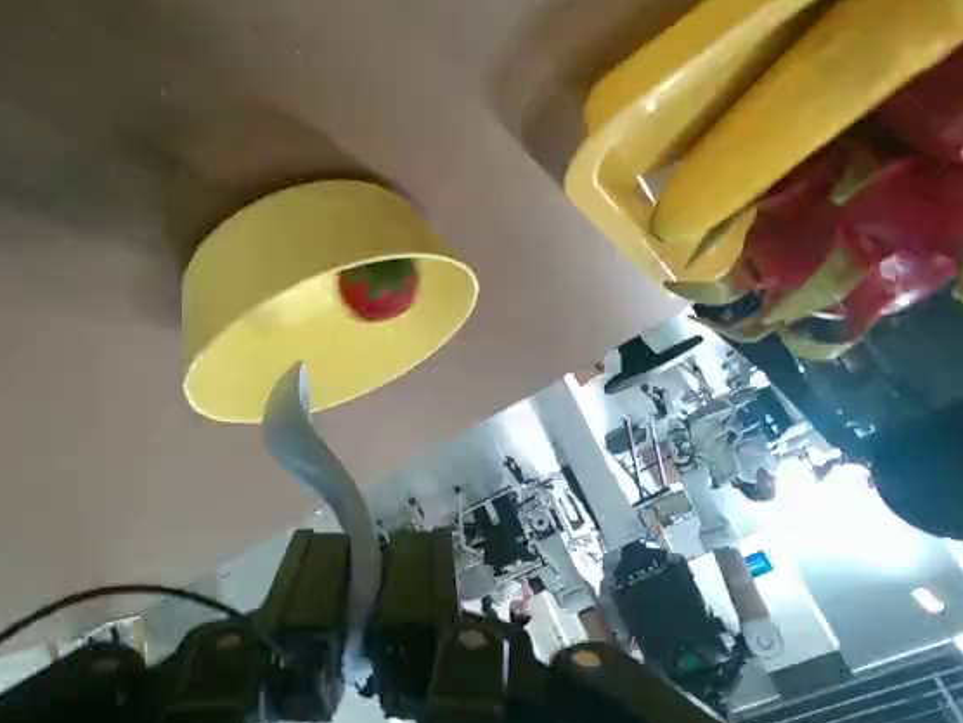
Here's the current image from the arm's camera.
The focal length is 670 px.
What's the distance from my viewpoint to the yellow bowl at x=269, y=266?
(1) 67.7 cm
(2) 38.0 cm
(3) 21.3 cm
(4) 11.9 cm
3
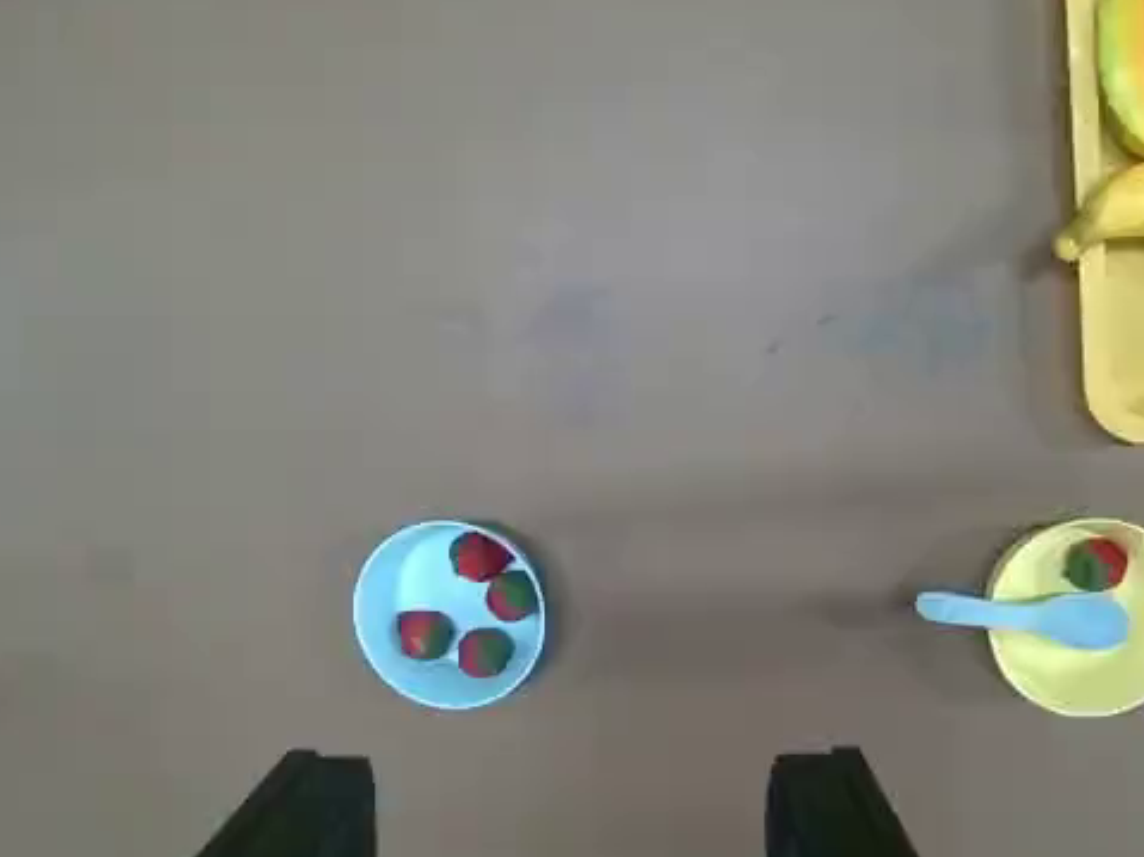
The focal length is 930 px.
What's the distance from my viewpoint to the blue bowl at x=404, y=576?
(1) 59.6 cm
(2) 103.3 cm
1
